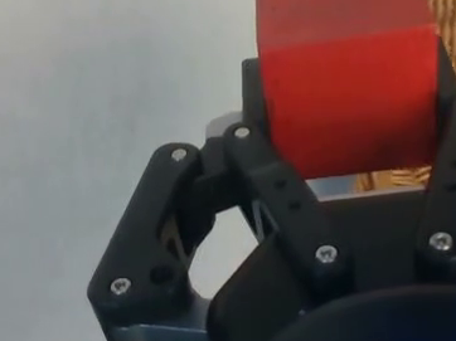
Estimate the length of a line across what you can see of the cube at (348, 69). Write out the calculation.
True size ≈ 4.2 cm
Edge pixels: (261, 79), (438, 59)
Size in the image = √((438 - 261)² + (79 - 59)²) = 178 px
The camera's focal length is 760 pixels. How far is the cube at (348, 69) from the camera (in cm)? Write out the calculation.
Depth = focal length · true size / size in the image = 760 · 4.2 / 178 = 17.9 cm
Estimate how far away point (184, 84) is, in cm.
43.7
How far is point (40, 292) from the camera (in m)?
0.50
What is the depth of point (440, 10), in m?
0.43
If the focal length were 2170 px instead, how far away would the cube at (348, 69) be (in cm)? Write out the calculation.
Depth = focal length · true size / size in the image = 2170 · 4.2 / 178 = 51.2 cm
